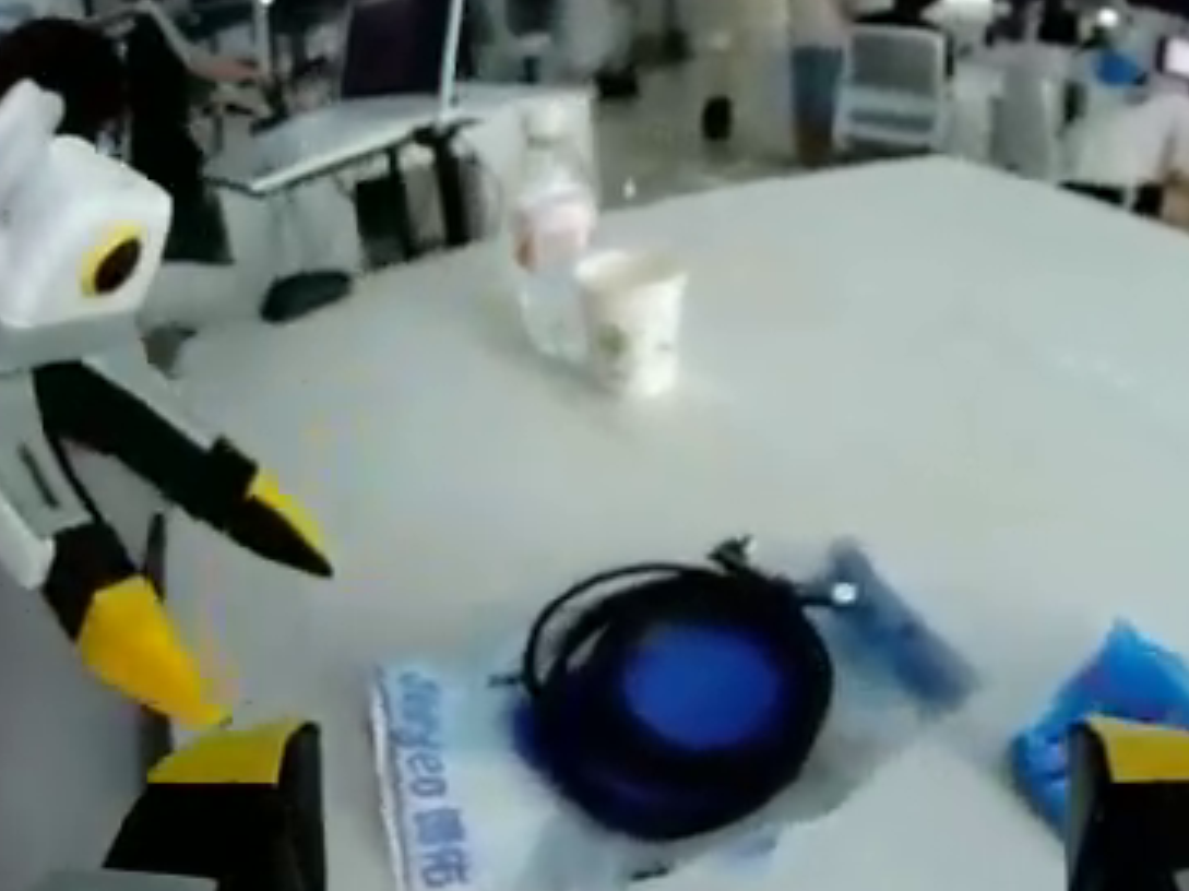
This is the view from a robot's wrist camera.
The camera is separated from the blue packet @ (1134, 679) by 8.0 in.
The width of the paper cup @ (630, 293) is 2.3 in.
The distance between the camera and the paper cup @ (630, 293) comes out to 15.8 in.
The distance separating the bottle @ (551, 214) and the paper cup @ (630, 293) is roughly 3.8 in.
